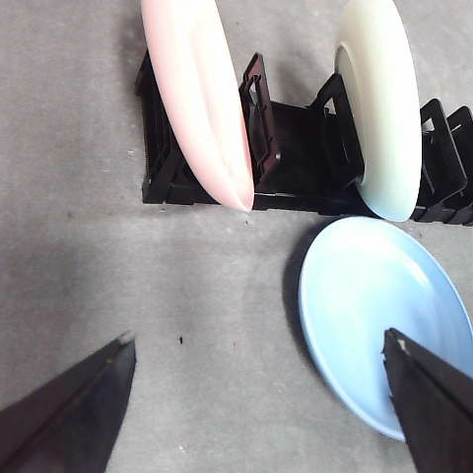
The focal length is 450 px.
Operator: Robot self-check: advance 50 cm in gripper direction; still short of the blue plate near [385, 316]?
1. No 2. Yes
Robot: 1
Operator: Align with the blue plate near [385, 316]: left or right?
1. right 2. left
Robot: 1
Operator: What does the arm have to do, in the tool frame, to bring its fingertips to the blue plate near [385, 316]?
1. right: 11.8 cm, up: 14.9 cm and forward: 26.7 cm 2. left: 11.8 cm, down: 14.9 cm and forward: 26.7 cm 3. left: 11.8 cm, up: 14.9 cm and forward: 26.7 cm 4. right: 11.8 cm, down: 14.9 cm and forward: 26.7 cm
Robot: 4
